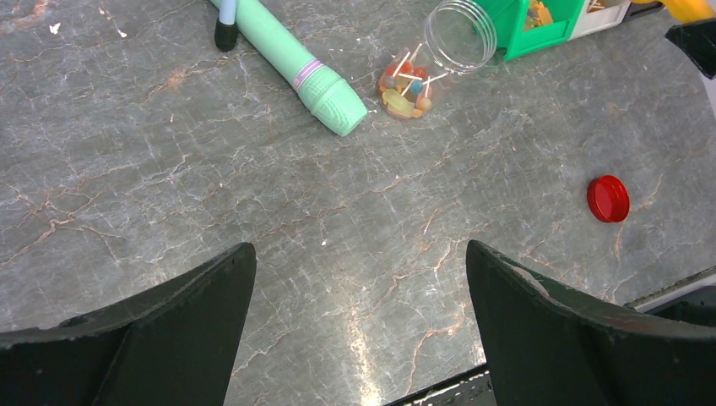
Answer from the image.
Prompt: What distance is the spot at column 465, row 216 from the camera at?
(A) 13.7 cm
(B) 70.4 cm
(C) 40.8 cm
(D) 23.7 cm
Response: (C)

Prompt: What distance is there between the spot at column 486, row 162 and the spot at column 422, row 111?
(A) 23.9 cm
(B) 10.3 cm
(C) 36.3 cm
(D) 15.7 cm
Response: (B)

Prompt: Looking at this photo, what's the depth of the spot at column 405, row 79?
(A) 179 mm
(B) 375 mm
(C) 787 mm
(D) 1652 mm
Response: (B)

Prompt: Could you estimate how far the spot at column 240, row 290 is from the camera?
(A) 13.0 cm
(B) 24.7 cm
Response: (A)

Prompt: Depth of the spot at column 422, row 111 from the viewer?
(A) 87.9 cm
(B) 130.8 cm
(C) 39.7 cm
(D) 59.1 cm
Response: (C)

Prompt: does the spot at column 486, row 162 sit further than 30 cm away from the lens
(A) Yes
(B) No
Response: (A)

